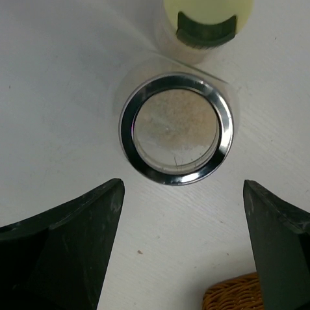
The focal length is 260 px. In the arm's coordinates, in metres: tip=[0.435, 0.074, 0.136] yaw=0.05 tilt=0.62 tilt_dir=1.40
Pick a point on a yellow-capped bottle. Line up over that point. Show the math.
Yellow-capped bottle: at (208, 17)
Spot straight below the gripper: (180, 178)
Offset right in the image ≈ 0.016 m
Offset up in the image ≈ 0.090 m
Image right, in the arm's axes = (cos(yaw), sin(yaw)) = (cos(0.05), sin(0.05)) = (0.999, 0.050)
Image up, in the arm's axes = (-sin(yaw), cos(yaw)) = (-0.050, 0.999)
Move = offset right · image right + offset up · image up = 0.016 · (0.999, 0.050) + 0.090 · (-0.050, 0.999) = (0.011, 0.091) m
Target = tip + move = (0.435, 0.074) + (0.011, 0.091) = (0.446, 0.165) m
Length of the move = √(0.011² + 0.091²) = 0.092 m
Already lined up (within 0.02 m)? 0.092 ≥ 0.02, so no
